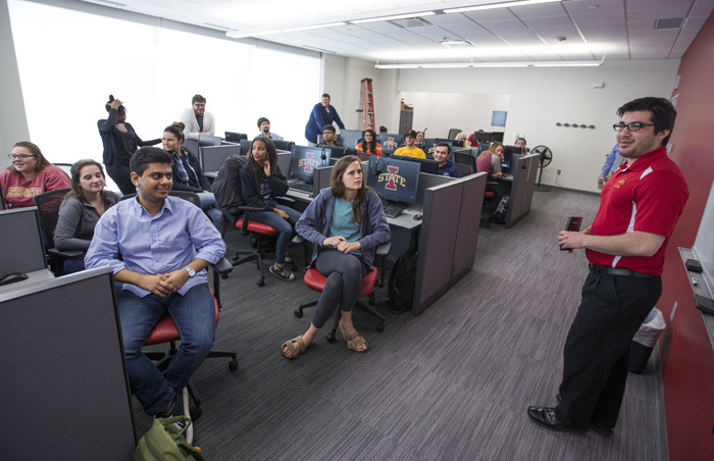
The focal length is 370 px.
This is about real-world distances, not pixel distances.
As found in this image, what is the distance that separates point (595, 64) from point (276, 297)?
751 cm

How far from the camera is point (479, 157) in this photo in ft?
17.0

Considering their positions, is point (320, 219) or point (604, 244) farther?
point (320, 219)

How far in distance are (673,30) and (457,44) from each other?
3027 millimetres

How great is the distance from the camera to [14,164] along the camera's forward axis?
252cm

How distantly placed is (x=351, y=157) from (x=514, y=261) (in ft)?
8.40

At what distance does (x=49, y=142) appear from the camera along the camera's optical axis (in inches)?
212

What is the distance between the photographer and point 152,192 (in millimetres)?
1746

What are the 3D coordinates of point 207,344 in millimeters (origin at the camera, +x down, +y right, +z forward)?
(500, -656, 1646)

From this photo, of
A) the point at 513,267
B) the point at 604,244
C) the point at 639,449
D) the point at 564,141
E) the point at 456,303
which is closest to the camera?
the point at 604,244

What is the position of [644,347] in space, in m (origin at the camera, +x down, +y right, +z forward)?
(0.70, 1.73, 2.25)

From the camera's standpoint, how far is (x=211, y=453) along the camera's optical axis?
5.32 ft

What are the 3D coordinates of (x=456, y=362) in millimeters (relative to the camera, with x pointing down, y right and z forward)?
(822, 619, 2330)

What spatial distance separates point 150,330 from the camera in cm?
162

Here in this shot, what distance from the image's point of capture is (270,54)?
26.6 feet

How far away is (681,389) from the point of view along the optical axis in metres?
1.73

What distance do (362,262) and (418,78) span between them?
9.46 m

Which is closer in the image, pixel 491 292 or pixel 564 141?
pixel 491 292

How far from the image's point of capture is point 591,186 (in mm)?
8289

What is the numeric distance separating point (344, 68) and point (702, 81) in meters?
7.66

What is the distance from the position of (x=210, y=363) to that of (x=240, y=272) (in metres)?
1.29

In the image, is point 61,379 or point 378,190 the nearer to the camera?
point 61,379

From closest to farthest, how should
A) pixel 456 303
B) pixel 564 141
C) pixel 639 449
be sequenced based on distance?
pixel 639 449
pixel 456 303
pixel 564 141
